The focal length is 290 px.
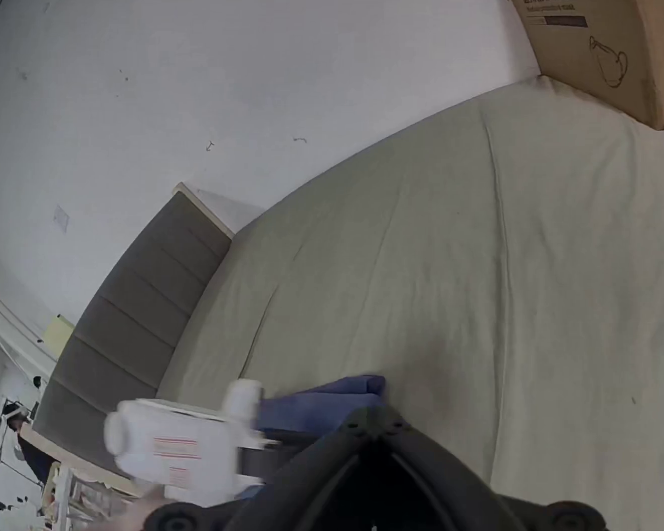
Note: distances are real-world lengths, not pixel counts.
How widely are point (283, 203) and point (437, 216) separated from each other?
837mm

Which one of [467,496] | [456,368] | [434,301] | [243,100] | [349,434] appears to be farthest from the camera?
[243,100]

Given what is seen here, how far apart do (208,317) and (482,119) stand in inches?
39.87

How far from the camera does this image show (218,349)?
67.1 cm

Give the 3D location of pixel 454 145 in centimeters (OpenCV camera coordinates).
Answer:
(29.3, -30.4, 62.4)

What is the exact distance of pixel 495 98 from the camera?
0.714m

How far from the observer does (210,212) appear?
1341mm

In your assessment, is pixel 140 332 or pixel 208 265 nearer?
pixel 140 332

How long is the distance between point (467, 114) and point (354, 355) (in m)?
0.779

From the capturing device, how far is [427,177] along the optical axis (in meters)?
0.590

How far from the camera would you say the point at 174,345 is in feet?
3.047

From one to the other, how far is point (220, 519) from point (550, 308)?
0.331m

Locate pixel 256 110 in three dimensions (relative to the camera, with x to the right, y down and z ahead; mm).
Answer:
(-305, -599, 986)

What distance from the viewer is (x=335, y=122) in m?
0.988

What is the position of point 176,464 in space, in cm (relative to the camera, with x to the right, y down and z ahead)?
(-13.0, 15.1, 16.9)

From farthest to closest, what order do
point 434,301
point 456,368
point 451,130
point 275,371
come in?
1. point 451,130
2. point 275,371
3. point 434,301
4. point 456,368

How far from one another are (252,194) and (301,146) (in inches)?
13.06

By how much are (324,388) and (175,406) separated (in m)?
0.203

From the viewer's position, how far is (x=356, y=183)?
2.671 ft

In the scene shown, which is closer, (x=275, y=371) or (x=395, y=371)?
(x=395, y=371)

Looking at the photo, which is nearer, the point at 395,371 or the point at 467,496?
the point at 467,496

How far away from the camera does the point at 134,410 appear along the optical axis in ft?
0.581

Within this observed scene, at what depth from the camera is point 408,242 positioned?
47.2 cm
